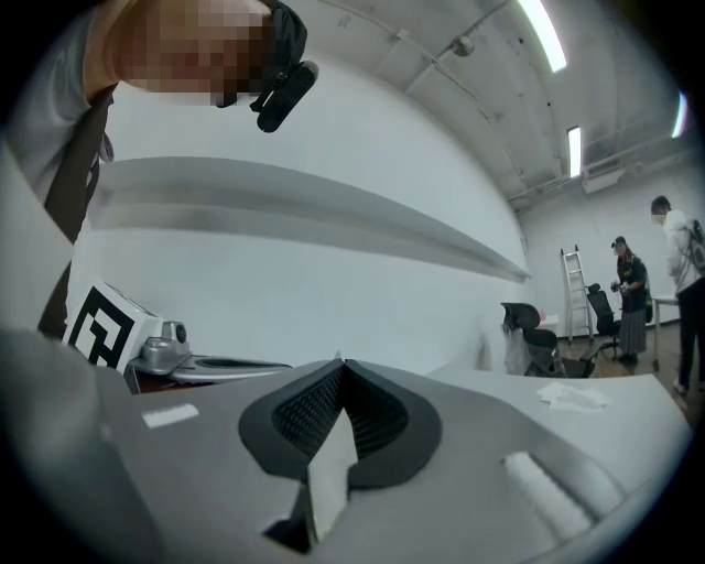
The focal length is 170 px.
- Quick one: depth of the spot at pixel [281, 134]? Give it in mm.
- Maybe 409 mm.
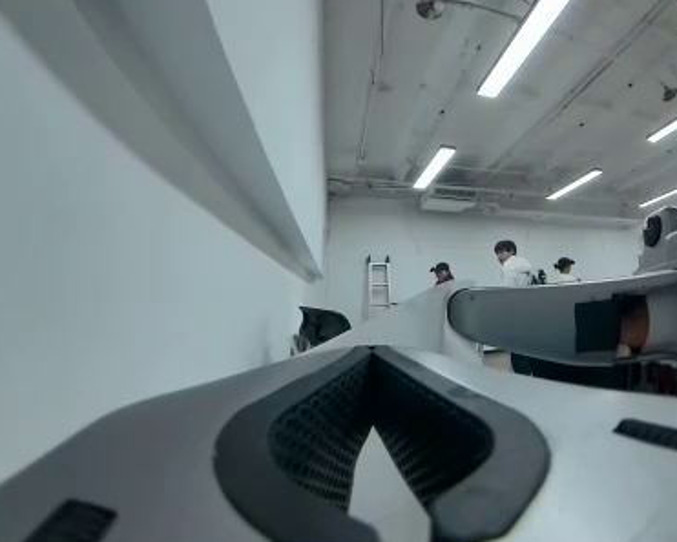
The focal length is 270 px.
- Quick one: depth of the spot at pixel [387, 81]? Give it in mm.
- Maybe 2334 mm.
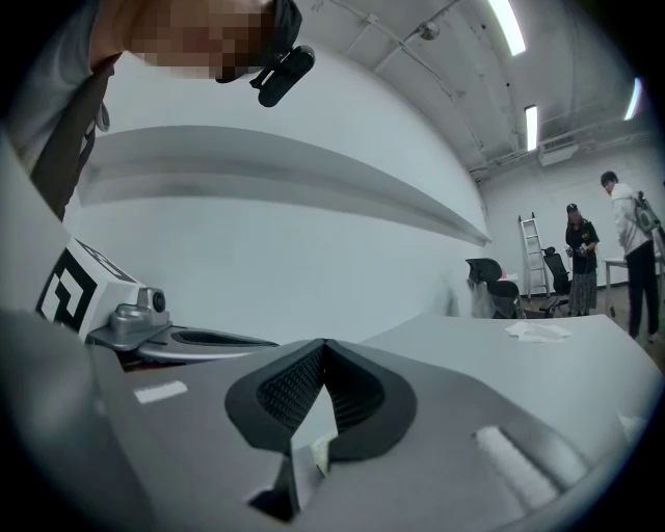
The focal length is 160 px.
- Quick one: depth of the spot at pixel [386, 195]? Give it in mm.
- Maybe 850 mm.
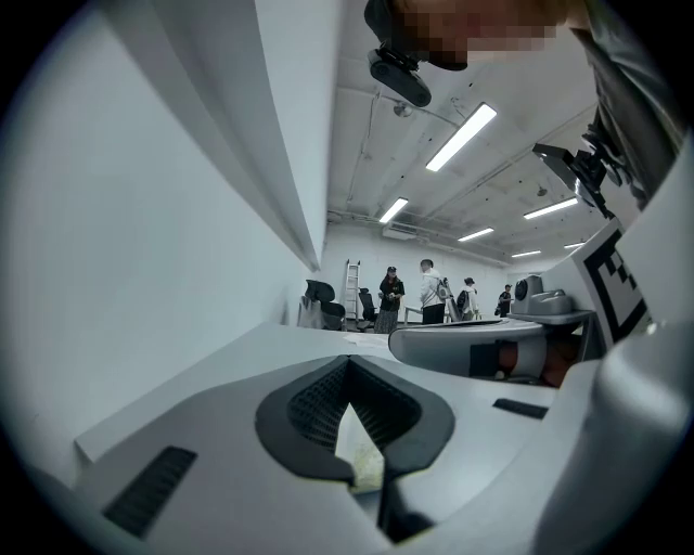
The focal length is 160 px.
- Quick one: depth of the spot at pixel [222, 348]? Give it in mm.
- Maybe 483 mm.
